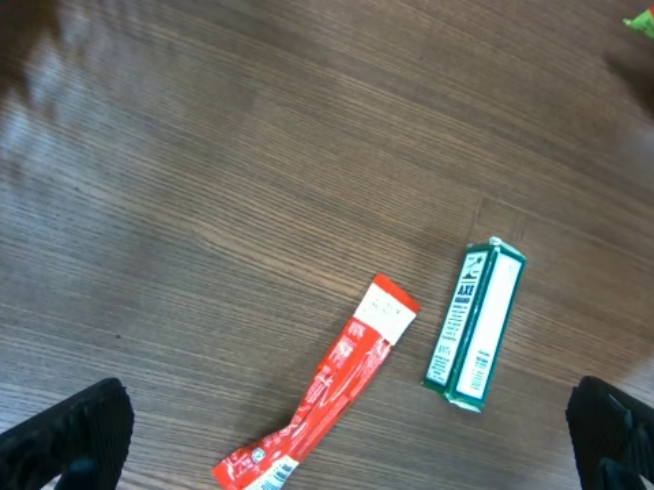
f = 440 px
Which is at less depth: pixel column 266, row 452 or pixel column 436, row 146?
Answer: pixel column 266, row 452
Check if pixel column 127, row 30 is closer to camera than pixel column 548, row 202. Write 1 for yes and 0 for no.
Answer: 1
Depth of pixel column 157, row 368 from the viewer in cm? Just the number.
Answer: 24.4
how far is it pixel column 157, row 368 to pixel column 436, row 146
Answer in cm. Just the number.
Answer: 21.9
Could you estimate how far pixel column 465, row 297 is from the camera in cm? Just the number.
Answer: 26.8
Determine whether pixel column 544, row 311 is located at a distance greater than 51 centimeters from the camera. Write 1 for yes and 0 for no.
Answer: 0
